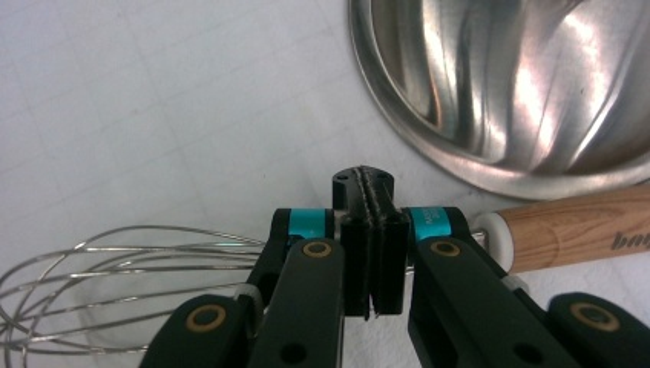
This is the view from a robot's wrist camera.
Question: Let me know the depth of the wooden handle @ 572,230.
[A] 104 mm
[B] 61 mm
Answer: A

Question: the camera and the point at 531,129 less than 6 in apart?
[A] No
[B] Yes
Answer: B

